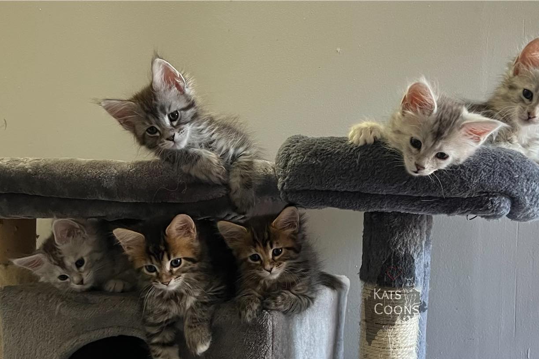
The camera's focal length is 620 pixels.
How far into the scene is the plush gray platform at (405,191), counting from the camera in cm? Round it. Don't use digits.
Sixty-eight centimetres.

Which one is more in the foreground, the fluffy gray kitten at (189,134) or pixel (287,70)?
The fluffy gray kitten at (189,134).

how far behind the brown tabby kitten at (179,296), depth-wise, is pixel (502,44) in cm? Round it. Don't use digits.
Twenty centimetres.

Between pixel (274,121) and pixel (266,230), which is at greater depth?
Pixel (274,121).

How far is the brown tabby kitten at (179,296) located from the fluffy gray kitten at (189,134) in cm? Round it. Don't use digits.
Twenty-one centimetres.

